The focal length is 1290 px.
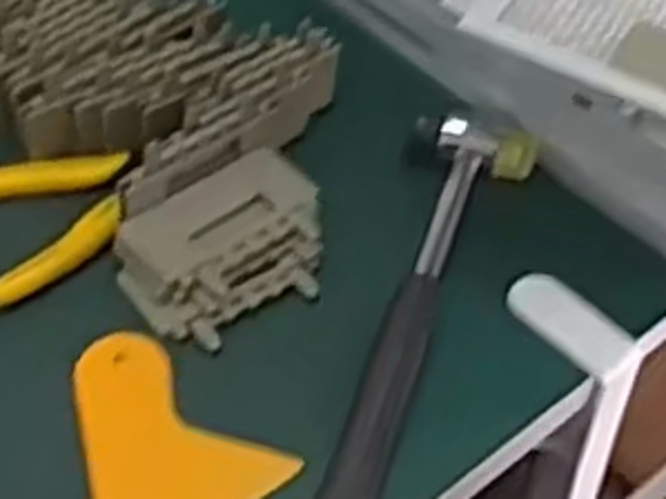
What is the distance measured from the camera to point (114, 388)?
0.540 meters

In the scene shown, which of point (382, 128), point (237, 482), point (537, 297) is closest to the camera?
point (237, 482)

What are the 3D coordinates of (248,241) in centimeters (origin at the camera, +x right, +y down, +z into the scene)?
(-3.7, -0.4, 57.3)

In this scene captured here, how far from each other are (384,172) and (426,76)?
0.072 m

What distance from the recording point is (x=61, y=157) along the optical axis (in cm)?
60.5

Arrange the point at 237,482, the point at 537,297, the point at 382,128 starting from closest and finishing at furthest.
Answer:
the point at 237,482, the point at 537,297, the point at 382,128

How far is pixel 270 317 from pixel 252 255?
0.029 meters

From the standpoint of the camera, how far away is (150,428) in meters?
0.529

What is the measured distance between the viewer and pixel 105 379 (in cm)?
54.3

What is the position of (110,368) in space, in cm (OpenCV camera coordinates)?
(-9.3, 5.0, 54.7)

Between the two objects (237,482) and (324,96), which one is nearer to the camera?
(237,482)

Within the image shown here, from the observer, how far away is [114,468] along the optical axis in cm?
51.6

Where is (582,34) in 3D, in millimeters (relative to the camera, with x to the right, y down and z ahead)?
(103, -89, 529)

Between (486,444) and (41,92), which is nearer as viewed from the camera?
(486,444)

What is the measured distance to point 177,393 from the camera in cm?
54.1

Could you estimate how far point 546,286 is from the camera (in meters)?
0.589

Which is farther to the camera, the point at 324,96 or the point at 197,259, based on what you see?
the point at 324,96

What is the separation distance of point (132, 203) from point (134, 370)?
0.076m

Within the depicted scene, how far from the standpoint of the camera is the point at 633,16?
535mm

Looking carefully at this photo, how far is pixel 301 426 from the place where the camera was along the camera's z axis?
53.7cm

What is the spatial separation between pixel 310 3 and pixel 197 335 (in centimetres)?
23.0

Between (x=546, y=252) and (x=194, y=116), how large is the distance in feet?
0.571

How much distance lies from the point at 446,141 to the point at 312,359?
5.28 inches
